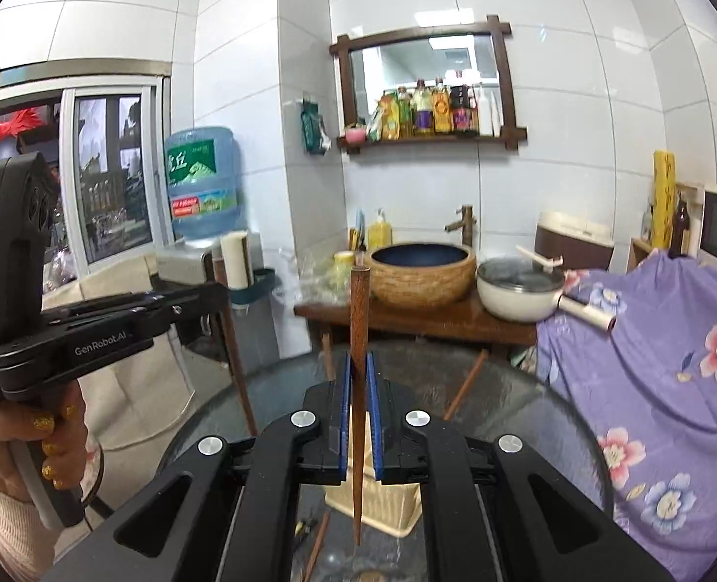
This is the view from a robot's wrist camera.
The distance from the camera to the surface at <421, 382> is 62.1cm.
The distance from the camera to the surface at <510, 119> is 89.6cm.
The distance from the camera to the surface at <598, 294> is 63.3cm.
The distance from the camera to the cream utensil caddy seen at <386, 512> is 28.6cm.
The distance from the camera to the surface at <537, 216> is 101.8cm.
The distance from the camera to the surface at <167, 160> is 82.4cm.
